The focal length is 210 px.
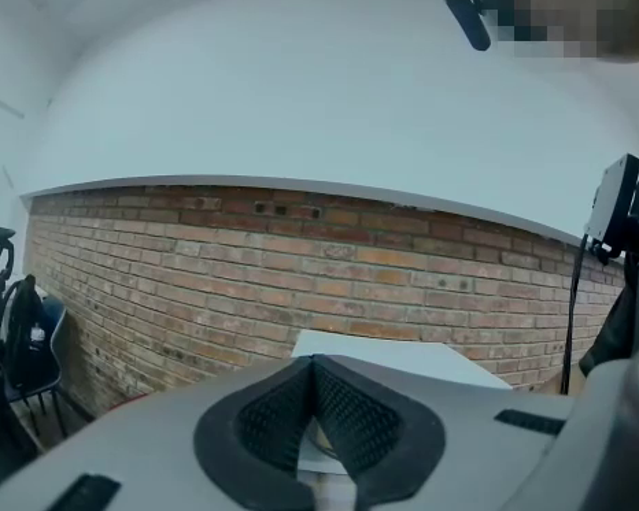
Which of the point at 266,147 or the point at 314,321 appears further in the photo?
the point at 314,321

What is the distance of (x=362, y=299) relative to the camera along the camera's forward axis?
64.8 centimetres

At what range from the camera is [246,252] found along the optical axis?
26.51 inches

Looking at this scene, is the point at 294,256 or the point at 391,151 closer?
the point at 391,151

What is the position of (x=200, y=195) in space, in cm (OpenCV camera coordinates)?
(-44.9, -23.3, 70.1)

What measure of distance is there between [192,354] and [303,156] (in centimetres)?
77.7

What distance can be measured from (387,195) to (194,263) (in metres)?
0.691

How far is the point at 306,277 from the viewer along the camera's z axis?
0.659 m

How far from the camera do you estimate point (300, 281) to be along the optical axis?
65.8 cm

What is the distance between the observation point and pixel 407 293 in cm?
64.6

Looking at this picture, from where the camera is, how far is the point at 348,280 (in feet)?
2.149

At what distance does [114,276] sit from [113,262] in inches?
2.56

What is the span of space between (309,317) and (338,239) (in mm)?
269

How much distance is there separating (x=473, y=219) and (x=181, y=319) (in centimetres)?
113.2

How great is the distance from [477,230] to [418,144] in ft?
1.258

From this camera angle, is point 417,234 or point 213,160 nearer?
point 213,160

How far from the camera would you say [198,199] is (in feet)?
2.295

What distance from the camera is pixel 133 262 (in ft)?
2.244

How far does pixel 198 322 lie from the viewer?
2.138 feet

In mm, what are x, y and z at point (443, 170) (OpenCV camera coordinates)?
(365, -248, 539)

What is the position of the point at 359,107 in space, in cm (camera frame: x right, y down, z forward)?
(13.1, -45.9, 56.3)
